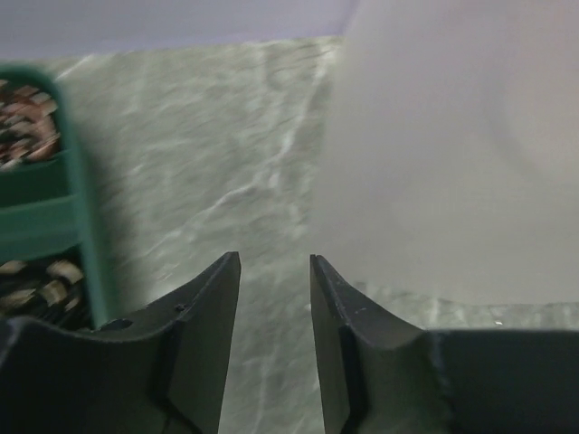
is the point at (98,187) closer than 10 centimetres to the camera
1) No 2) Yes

1

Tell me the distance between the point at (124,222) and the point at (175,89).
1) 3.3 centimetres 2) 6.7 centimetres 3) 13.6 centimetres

3

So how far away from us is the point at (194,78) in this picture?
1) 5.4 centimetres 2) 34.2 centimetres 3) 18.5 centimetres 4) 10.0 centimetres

2

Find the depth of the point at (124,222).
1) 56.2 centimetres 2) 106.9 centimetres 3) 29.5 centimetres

3

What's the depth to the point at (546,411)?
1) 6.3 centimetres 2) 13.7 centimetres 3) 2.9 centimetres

3

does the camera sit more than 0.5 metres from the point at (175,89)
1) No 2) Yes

1

